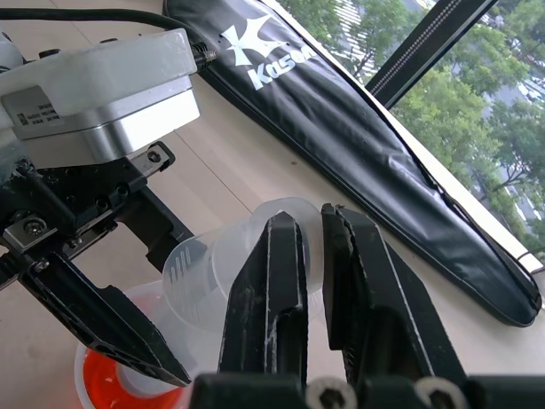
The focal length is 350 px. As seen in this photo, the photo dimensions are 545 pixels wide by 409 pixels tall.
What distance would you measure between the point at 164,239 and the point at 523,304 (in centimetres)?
42.5

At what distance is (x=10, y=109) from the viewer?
0.098 metres

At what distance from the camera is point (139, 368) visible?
15.0 cm

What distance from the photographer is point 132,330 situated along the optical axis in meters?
0.142

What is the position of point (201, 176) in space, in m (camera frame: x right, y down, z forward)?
(-0.063, -0.025, 0.314)

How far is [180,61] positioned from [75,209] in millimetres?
74

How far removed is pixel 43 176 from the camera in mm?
131

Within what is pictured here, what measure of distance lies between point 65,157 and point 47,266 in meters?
0.054

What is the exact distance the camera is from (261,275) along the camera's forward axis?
69mm

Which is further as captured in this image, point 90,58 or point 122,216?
point 122,216

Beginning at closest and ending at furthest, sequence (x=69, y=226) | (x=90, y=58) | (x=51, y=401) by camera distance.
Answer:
(x=90, y=58) → (x=69, y=226) → (x=51, y=401)

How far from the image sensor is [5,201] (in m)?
0.125

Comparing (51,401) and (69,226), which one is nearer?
(69,226)

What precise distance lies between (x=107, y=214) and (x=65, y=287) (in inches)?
1.41

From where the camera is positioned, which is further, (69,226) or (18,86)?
(69,226)

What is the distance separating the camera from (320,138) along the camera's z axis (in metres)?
0.377

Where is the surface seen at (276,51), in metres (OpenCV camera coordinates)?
(0.004, -0.171, 0.390)

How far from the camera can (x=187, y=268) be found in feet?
0.476

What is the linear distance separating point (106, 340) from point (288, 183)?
0.800ft

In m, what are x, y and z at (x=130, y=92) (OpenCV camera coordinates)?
(-0.039, -0.031, 0.095)

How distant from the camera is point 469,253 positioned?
40.0 centimetres

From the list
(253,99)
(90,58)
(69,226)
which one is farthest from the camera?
(253,99)

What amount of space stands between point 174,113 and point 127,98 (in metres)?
0.017
